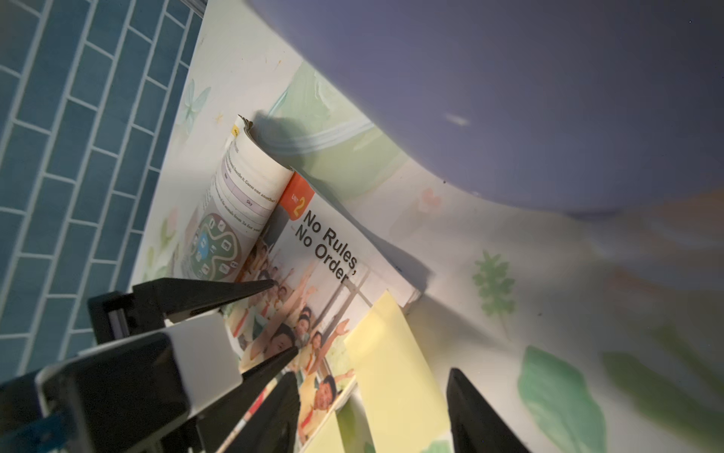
Relative to the yellow sticky note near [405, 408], the gripper is on the left.
From the camera's view, the page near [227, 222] is located, with respect to the hand, on the left.
Considering only the image's vertical axis, the way the page lies from the yellow sticky note is up.
